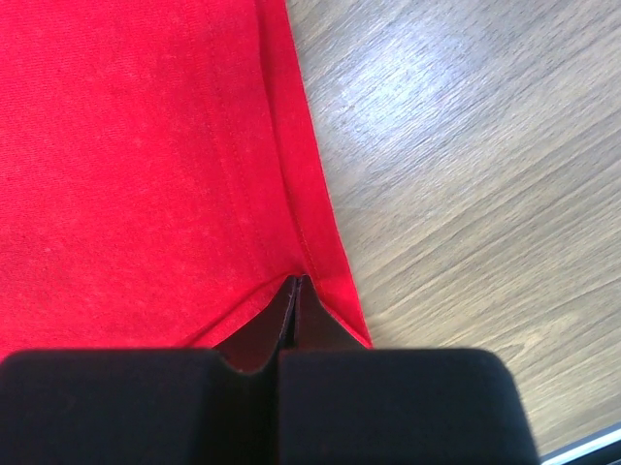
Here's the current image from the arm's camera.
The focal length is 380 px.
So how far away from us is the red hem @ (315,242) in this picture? 14.5 centimetres
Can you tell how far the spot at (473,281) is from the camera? 16.5 centimetres
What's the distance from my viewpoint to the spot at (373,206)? 14.1 centimetres
